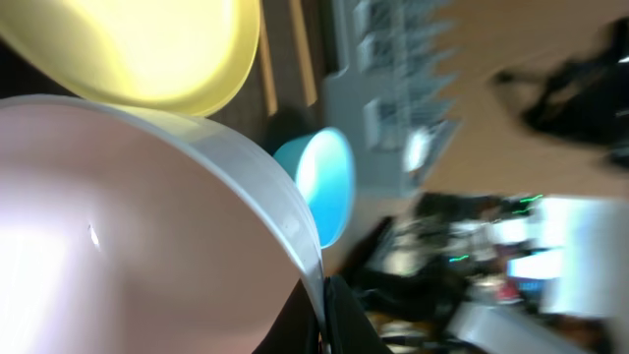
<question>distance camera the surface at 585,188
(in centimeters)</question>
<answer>about 76.9 cm</answer>
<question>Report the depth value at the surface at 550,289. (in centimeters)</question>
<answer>about 267.6 cm</answer>
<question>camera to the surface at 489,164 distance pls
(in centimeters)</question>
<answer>about 85.4 cm</answer>
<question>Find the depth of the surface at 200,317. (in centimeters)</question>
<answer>about 13.9 cm</answer>
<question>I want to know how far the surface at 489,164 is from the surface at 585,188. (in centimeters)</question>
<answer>about 21.5 cm</answer>
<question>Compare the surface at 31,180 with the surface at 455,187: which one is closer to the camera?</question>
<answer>the surface at 31,180</answer>
